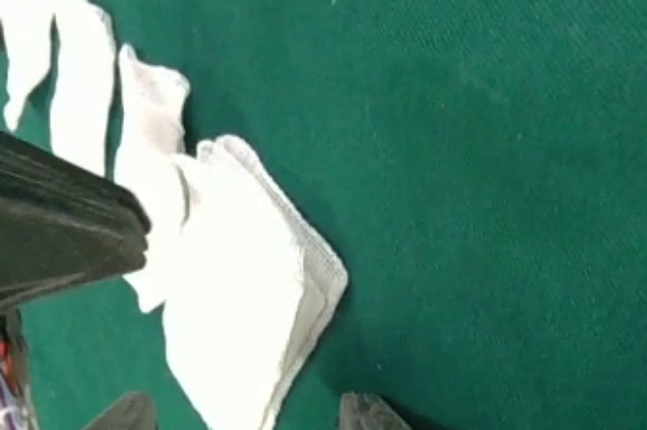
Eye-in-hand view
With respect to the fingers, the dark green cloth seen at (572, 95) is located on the right.
